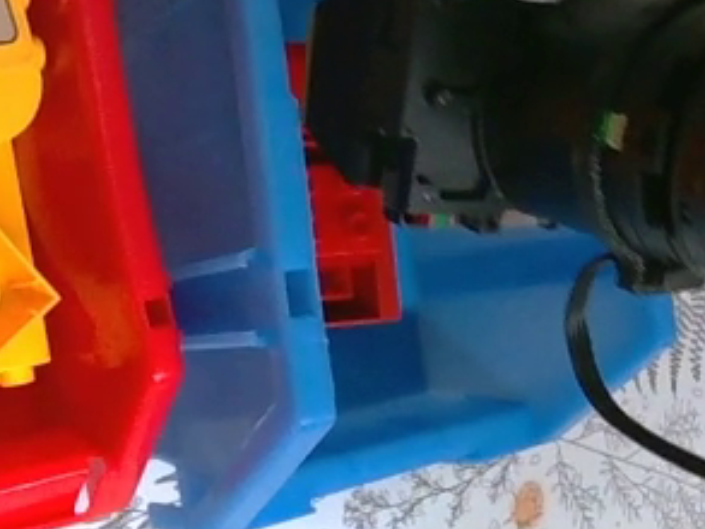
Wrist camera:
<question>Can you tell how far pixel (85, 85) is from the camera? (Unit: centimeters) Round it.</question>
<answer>23 cm.</answer>
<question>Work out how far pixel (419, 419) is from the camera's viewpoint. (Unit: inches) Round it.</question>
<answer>13 in.</answer>
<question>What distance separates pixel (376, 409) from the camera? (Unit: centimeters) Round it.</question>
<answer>36 cm.</answer>
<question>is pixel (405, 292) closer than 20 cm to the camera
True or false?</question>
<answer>False.</answer>
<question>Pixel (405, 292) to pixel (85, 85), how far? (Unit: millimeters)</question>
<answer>184 mm.</answer>
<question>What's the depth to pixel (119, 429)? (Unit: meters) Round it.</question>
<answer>0.25 m.</answer>
